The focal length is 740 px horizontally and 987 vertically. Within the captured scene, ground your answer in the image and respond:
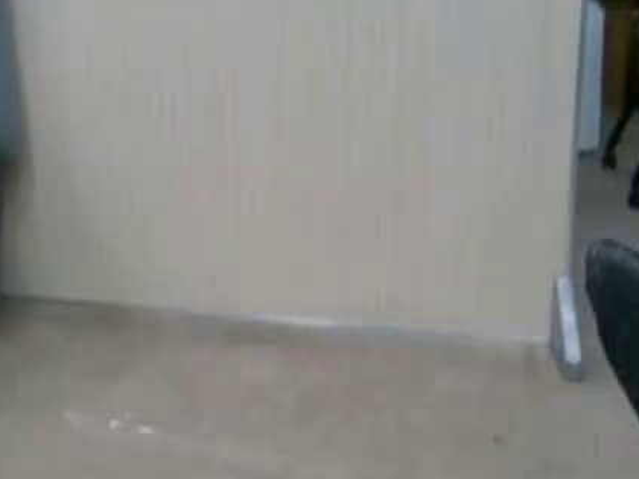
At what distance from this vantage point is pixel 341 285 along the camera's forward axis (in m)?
1.40

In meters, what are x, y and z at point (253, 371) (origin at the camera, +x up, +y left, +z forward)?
(-0.172, 0.116, 1.266)

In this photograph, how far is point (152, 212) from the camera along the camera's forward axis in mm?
1436

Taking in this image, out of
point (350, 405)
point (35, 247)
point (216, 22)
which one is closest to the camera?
point (350, 405)

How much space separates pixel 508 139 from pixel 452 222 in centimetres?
14.0

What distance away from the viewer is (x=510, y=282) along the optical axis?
1346 millimetres

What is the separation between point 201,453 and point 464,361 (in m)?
0.51

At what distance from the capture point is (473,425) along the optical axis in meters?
1.14

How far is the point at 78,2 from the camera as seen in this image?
1380 millimetres

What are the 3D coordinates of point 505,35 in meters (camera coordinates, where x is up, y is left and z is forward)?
(0.249, -0.299, 1.271)

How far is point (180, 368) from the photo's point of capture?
1.27 metres

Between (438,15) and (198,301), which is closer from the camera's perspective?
(438,15)

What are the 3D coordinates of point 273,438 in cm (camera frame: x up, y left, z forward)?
(-22.2, 7.1, 108.7)

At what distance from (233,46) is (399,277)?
1.430 ft

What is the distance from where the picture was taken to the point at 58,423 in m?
1.11

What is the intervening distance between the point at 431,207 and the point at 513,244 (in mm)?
146

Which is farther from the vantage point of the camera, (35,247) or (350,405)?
(35,247)

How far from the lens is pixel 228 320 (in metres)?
1.45

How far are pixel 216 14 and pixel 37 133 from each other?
0.42m

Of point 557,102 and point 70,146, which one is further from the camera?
point 70,146

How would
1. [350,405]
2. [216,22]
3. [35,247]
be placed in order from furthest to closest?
[35,247] > [216,22] > [350,405]

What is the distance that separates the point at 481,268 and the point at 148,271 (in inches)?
24.96

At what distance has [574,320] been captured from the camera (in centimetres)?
129.7
